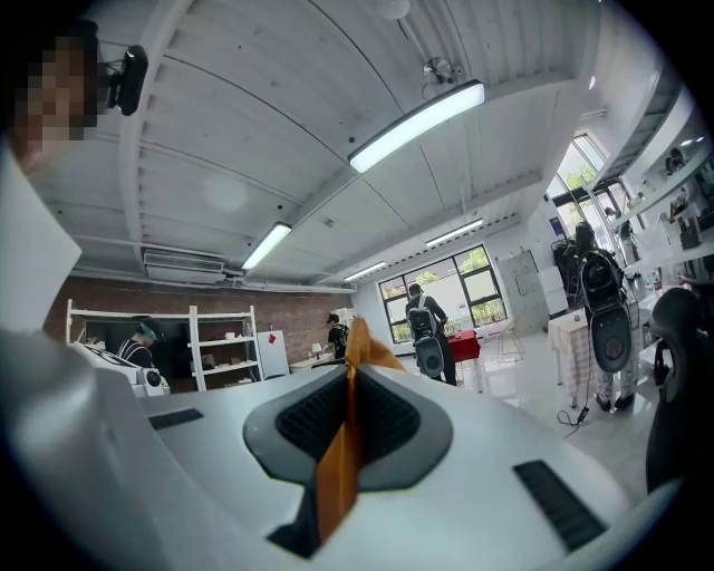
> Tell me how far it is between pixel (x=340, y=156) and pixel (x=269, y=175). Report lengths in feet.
2.5
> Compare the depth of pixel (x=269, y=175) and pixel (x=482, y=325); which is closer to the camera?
pixel (x=269, y=175)
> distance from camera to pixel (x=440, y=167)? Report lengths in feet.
5.8
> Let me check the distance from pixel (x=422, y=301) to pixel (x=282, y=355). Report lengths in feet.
8.7
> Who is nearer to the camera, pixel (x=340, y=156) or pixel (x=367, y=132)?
pixel (x=367, y=132)
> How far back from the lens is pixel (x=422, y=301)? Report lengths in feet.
6.7
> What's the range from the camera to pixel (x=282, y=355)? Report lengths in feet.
9.5
